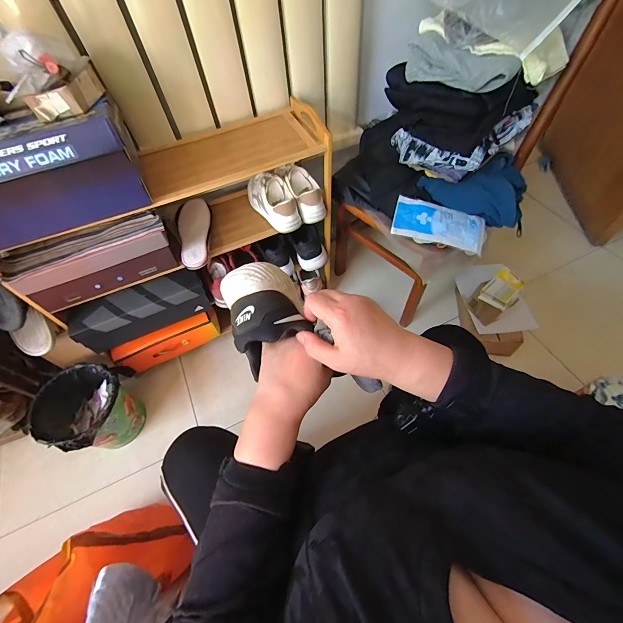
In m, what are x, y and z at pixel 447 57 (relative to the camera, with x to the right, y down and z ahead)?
(0.274, -0.512, 0.623)

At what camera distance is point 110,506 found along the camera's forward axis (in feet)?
2.86

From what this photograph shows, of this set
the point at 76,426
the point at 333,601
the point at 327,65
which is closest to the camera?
the point at 333,601

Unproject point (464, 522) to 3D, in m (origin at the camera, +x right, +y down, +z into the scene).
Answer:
(0.109, 0.150, 0.220)

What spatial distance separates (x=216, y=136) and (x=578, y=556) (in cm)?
98.9

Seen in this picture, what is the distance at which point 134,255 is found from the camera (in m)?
0.74

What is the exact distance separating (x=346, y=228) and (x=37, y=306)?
911mm

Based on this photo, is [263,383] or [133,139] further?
[133,139]

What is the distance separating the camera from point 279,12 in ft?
2.33

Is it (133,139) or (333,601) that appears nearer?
(333,601)

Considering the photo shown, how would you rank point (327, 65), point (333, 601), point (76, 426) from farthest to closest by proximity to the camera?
point (76, 426) > point (327, 65) > point (333, 601)

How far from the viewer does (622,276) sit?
1.27 metres

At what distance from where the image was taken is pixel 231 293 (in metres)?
0.37

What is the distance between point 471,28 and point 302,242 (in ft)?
1.94

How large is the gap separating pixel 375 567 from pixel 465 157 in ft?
2.64

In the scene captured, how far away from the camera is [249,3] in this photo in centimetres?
68.7

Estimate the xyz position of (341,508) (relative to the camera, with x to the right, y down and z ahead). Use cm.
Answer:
(2.6, 17.4, 27.4)

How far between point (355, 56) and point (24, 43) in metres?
0.74

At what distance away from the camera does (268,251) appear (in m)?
0.96

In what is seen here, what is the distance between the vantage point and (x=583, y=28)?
2.238ft

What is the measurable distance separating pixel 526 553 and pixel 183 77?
98.6cm

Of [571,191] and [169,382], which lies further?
[571,191]

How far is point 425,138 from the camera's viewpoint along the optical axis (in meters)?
0.76
